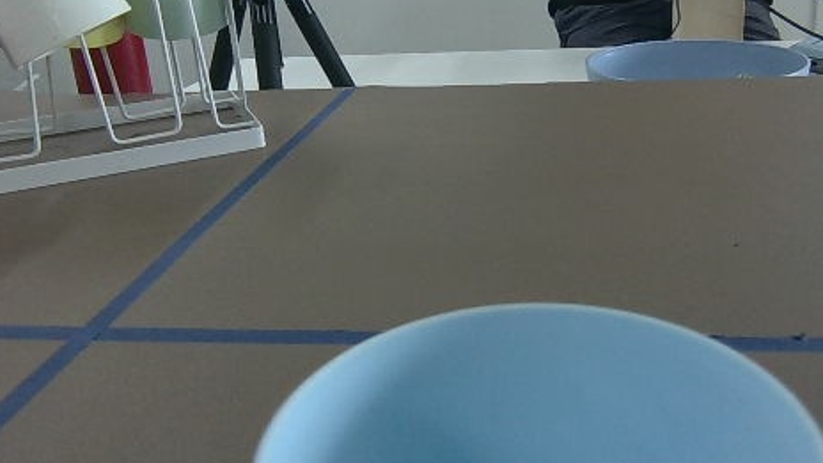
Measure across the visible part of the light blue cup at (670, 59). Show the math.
Real size ≈ 19.4 cm
Edges: (587, 62), (804, 56)
Apparent size = √((804 - 587)² + (62 - 56)²) = 217 px
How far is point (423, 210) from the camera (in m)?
0.427
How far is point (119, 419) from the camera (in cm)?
26.9
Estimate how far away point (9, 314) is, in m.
0.342
